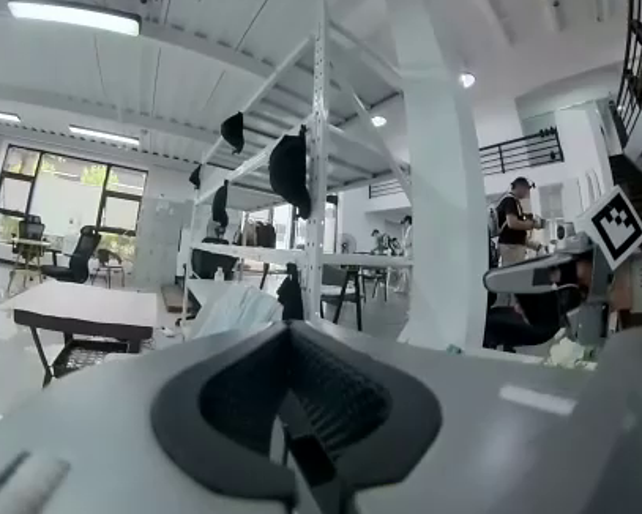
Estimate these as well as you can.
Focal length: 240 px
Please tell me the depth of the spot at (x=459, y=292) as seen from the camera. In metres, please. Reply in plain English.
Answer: I'd say 0.76m.
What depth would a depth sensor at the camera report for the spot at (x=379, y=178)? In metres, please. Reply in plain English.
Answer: The camera is 1.20m from the spot at (x=379, y=178).
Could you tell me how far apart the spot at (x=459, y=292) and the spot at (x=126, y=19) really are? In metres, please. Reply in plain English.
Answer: Just about 2.56m.
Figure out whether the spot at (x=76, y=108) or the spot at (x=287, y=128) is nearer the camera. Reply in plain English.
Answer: Looks like the spot at (x=287, y=128).
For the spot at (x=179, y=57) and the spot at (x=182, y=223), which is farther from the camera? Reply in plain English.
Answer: Probably the spot at (x=182, y=223).
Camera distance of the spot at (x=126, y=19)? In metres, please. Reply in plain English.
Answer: 0.81m or so.
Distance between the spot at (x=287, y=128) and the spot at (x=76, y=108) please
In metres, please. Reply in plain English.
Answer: Roughly 3.67m.
